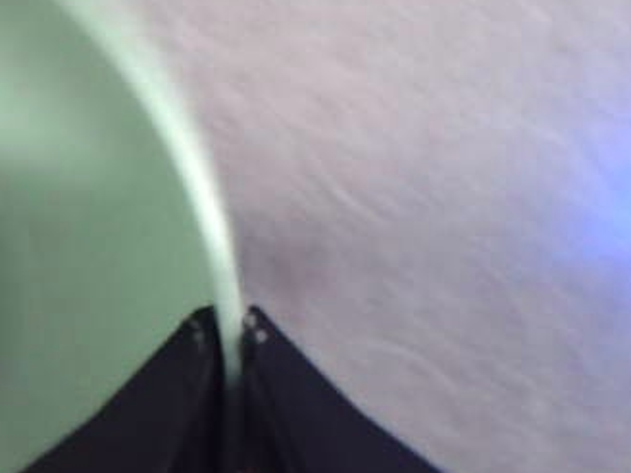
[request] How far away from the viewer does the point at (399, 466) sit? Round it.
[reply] Looks like 9 centimetres.
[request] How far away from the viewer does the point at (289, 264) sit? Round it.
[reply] Looks like 24 centimetres.
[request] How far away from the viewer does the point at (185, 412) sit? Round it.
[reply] Looks like 10 centimetres.
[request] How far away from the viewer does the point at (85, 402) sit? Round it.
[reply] Looks like 16 centimetres.
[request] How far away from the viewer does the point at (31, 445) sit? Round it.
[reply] Looks like 16 centimetres.
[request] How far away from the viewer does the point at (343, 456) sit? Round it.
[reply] Looks like 9 centimetres.
